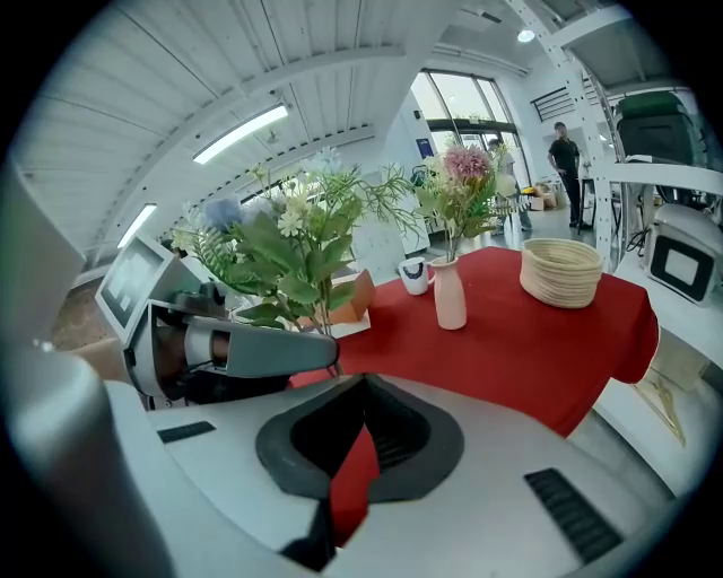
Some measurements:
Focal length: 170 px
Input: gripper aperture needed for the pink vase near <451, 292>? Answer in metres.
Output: Maybe 0.052 m.
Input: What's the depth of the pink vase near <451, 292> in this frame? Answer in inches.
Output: Somewhere near 10.6 in.
